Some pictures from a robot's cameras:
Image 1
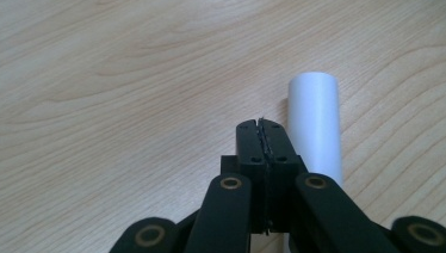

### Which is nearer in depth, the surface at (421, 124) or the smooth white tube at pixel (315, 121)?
the smooth white tube at pixel (315, 121)

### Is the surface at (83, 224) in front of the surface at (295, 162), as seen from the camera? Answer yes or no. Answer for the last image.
no

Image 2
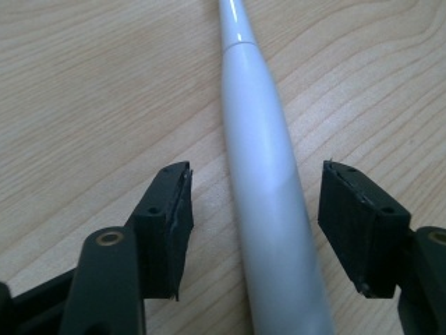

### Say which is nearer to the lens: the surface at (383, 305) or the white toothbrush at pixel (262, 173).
the white toothbrush at pixel (262, 173)

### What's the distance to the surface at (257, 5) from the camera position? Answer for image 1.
about 173 millimetres

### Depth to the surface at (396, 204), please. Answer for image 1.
about 125 millimetres

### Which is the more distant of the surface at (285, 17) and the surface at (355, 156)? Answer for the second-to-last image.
the surface at (285, 17)

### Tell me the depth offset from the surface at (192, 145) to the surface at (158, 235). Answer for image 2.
about -60 millimetres

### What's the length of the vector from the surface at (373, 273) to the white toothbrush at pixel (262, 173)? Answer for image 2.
about 39 millimetres

